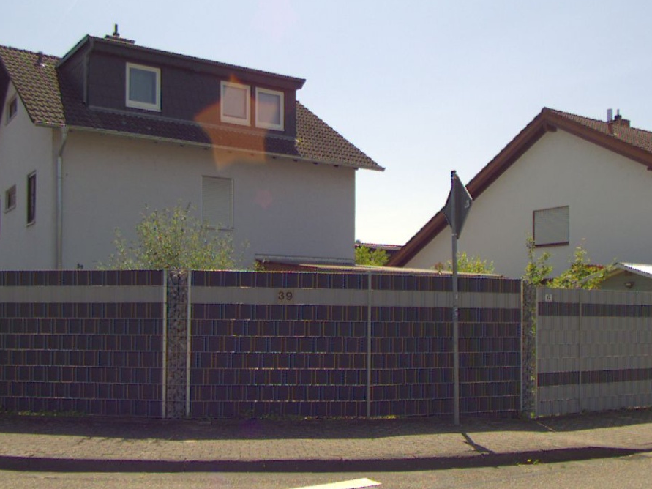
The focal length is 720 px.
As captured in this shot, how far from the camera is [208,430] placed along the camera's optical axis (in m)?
8.03

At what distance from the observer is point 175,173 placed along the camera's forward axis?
18555mm

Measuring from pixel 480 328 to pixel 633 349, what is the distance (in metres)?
3.56

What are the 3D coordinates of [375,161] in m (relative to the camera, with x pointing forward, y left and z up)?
(21.62, -1.38, 2.30)

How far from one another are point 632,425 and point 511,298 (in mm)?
2259

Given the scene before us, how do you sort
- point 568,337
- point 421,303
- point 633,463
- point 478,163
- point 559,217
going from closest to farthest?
point 633,463
point 421,303
point 568,337
point 559,217
point 478,163

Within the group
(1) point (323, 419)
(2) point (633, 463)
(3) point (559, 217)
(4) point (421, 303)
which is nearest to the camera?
(2) point (633, 463)

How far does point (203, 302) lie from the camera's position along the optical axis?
29.8ft

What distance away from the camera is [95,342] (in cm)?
893

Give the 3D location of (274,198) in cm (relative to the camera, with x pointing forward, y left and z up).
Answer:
(2030, 149, 123)

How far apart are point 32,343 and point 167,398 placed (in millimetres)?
1923

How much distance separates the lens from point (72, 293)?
9.02 m

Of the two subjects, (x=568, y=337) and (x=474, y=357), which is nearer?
(x=474, y=357)

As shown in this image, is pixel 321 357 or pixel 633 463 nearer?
pixel 633 463

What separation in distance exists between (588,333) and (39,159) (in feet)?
41.9

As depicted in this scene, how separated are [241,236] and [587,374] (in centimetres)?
1052

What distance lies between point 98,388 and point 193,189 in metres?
10.4

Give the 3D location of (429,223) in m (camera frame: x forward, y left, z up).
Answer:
(30.57, -4.19, 0.78)

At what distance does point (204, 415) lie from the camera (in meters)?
8.82

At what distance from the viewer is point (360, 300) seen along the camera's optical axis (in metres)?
9.54

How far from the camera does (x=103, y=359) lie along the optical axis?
352 inches

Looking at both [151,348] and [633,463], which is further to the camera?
[151,348]

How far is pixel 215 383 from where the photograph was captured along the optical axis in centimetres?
900
